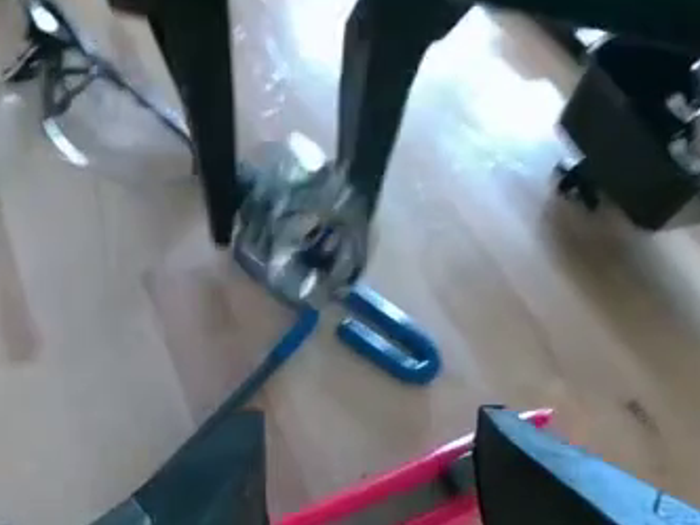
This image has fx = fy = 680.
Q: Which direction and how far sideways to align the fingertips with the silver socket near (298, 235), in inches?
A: Left 0.5 in.
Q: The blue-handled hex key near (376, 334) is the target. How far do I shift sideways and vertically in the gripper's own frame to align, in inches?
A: Right 0.7 in, down 2.0 in.
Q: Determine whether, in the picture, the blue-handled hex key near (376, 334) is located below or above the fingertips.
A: Above.
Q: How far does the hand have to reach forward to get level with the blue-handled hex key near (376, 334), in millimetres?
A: 178 mm.
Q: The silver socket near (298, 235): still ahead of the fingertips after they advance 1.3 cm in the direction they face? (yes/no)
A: Yes.
